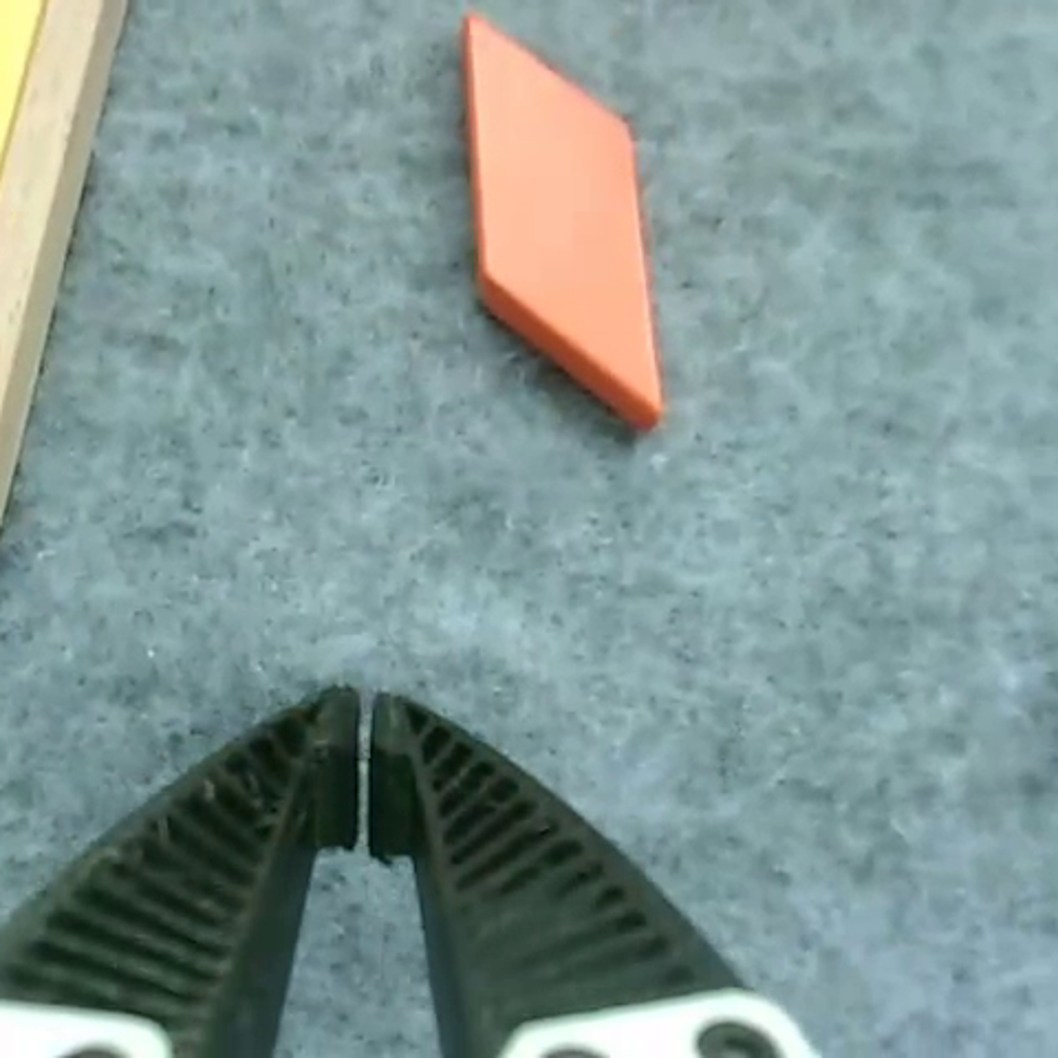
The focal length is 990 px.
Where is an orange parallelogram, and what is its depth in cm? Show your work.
Pixel: (563, 265)
Edges: (477, 231), (639, 213)
Span in the image = √((639 − 477)² + (231 − 213)²) = 163 px
Real span ≈ 2.5 cm
Distance from the camera = focal length × real span / span in the image = 990 × 2.5 / 163 = 15.2 cm
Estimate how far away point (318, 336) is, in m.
0.159
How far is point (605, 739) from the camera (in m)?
0.141
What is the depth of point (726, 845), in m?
0.138
